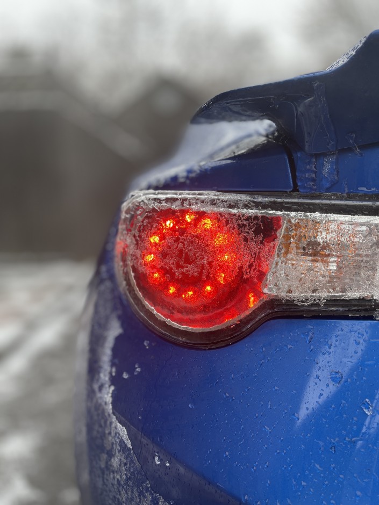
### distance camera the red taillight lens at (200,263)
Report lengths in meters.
0.834m.

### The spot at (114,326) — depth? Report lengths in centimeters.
85.6cm.

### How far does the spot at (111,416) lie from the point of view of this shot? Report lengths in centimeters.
85.0cm.

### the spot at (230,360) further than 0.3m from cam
Yes.

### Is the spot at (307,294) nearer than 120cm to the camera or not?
Yes.

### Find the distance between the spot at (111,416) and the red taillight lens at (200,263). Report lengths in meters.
0.221m.

